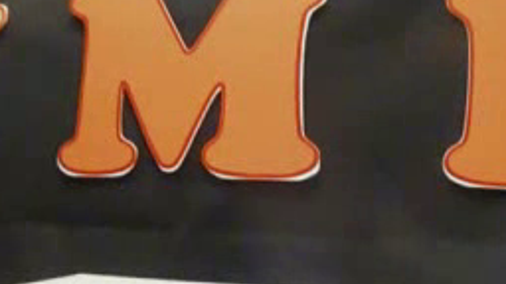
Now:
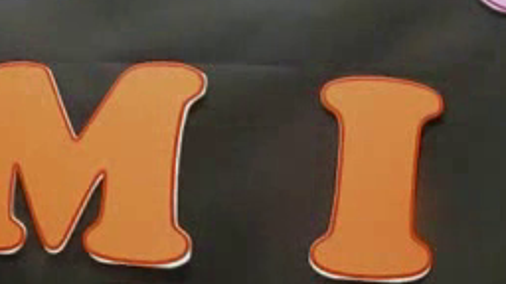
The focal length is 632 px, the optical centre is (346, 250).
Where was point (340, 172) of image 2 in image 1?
[472, 78]
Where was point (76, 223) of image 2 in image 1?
[193, 139]
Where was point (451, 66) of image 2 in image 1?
out of view
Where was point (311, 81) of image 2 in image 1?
out of view
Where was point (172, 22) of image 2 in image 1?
out of view
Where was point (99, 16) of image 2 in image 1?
out of view
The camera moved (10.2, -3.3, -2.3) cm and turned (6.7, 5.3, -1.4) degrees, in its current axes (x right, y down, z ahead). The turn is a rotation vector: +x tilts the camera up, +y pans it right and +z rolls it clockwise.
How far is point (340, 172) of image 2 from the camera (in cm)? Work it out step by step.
Match in image 1: (472, 78)
Lens distortion: too large to triangulate
Depth by eye ≈ 82.6 cm
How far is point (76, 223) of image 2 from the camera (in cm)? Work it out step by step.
Match in image 1: (193, 139)
Lens distortion: too large to triangulate
Depth by eye ≈ 80.9 cm
